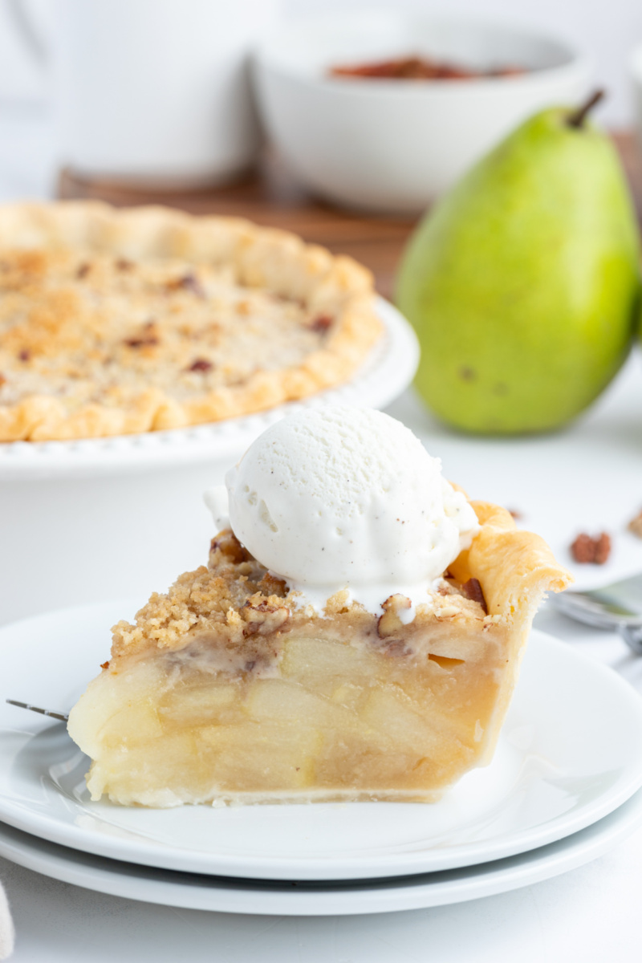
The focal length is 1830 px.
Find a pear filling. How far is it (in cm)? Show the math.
Location: (290, 726)
Opposite edges: (74, 737), (493, 706)
Apparent size = √((493 − 74)² + (737 − 706)²) = 420 px
Real size ≈ 9.7 cm
Distance from the camera = focal length × real size / apparent size = 1830 × 9.7 / 420 = 42.3 cm
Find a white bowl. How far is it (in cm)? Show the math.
Location: (401, 115)
Opposite edges: (263, 117), (589, 77)
Apparent size = √((589 − 263)² + (117 − 77)²) = 328 px
Real size ≈ 15.9 cm
Distance from the camera = focal length × real size / apparent size = 1830 × 15.9 / 328 = 88.7 cm
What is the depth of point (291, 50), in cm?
95.1
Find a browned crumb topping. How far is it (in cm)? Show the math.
Location: (265, 608)
Opposite edges: (115, 626), (484, 608)
Apparent size = √((484 − 115)² + (626 − 608)²) = 369 px
Real size ≈ 8.5 cm
Distance from the camera = focal length × real size / apparent size = 1830 × 8.5 / 369 = 42.2 cm
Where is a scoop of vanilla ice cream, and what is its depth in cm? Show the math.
Location: (347, 507)
Opposite edges: (230, 471), (469, 544)
Apparent size = √((469 − 230)² + (544 − 471)²) = 250 px
Real size ≈ 5.8 cm
Distance from the camera = focal length × real size / apparent size = 1830 × 5.8 / 250 = 42.5 cm
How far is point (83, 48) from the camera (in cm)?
91.0
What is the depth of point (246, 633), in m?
0.417
